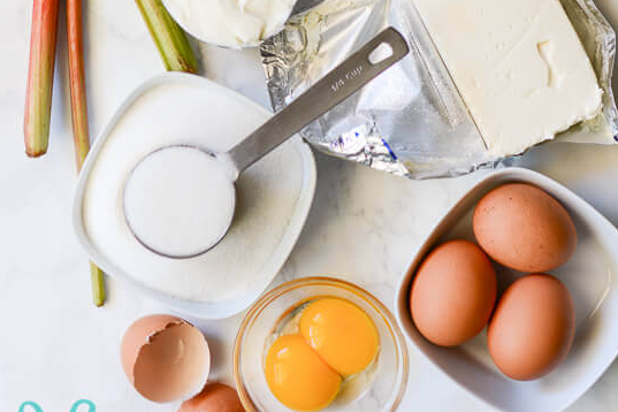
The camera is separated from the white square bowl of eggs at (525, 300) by 63 cm.
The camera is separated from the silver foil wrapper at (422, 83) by 67 cm.
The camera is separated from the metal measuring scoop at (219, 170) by 65 cm.
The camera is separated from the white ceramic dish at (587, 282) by 67 cm.
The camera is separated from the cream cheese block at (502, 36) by 65 cm.
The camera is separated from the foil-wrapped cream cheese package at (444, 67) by 66 cm.
